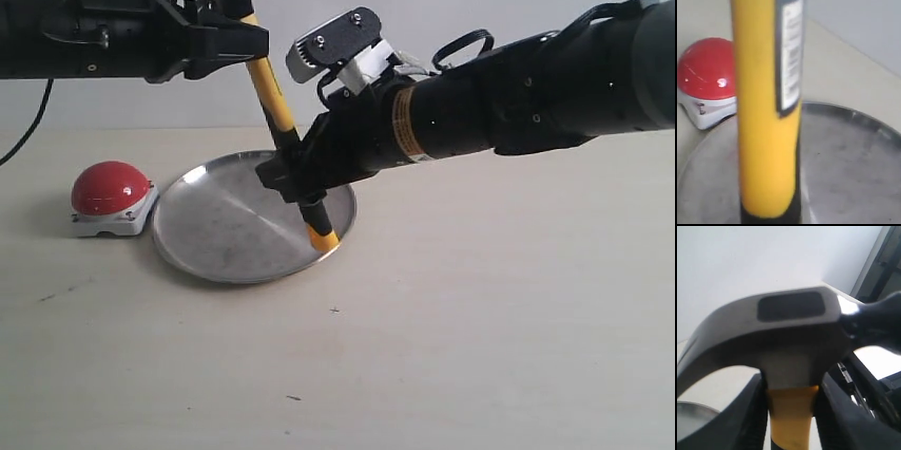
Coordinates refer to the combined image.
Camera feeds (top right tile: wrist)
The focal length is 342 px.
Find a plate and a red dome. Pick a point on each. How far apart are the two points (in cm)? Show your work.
Plate: at (871, 188), depth ≈ 36.6 cm
Red dome: at (707, 68), depth ≈ 38.2 cm
Gap across the image ≈ 22.0 cm
Depth gap = 38.2 − 36.6 = 1.6 cm
Total distance = √(gap across the image² + depth gap²) = √(22.0² + 1.6²) = 22.1 cm
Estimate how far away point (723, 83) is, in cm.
38.3
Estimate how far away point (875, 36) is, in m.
0.494
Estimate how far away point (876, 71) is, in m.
0.508
